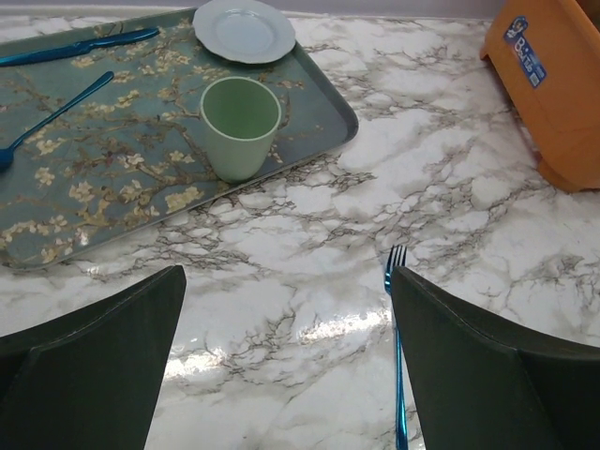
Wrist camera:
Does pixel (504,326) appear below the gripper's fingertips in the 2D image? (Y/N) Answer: Y
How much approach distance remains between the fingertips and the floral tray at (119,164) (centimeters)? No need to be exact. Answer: 25 centimeters
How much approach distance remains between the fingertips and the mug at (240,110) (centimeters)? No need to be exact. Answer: 27 centimeters
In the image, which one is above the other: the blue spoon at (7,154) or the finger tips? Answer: The blue spoon at (7,154)
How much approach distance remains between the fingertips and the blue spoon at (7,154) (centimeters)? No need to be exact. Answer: 23 centimeters
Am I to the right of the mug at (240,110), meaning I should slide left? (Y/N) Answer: Y
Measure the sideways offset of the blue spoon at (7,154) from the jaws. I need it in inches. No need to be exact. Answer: Left by 12 inches
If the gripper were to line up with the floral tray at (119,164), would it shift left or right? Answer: Left
